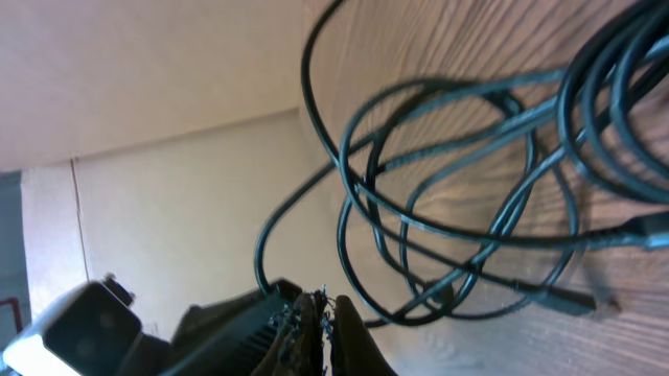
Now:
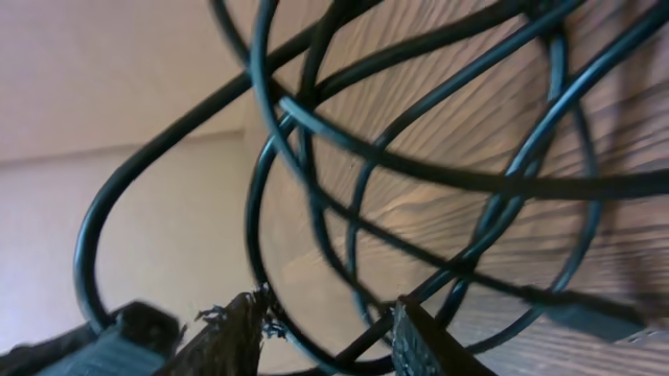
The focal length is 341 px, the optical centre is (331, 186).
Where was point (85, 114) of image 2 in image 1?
[165, 108]
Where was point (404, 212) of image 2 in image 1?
[444, 206]
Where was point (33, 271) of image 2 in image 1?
[138, 239]
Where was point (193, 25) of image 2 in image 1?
[251, 25]
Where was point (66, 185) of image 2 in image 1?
[153, 167]
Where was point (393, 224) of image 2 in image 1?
[434, 213]
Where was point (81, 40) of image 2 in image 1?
[161, 50]
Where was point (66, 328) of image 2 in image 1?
[167, 284]
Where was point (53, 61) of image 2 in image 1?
[141, 69]
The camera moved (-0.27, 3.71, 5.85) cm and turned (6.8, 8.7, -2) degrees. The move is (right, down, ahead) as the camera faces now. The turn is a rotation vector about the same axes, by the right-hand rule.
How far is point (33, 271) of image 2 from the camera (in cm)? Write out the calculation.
Match in image 1: (138, 239)
Lens distortion: small
Corrected for the turn = (138, 239) rotated by (-6.8, -8.7, 2) degrees = (53, 281)
Disparity in x = 53 - 33 = 20 px
Pixels from centre = 53 - 331 = -278 px
Depth = (focal length · move right - pixels from centre · move ahead) / disparity = (341 · (-0.27) - (-278) · 5.85) / 20 = (-92.07 - (-1626.3)) / 20 = 1534.23 / 20 = 76.7 cm
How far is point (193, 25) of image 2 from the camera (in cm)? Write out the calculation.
Match in image 1: (251, 25)
Lens distortion: small
Corrected for the turn = (251, 25) rotated by (-6.8, -8.7, 2) degrees = (204, 62)
Disparity in y = 62 - 25 = 37 px
Pixels from centre = 62 - 186 = -124 px
Depth = (focal length · move down - pixels from centre · move ahead) / disparity = (341 · 3.71 - (-124) · 5.85) / 37 = (1265.11 - (-725.4)) / 37 = 1990.51 / 37 = 53.8 cm
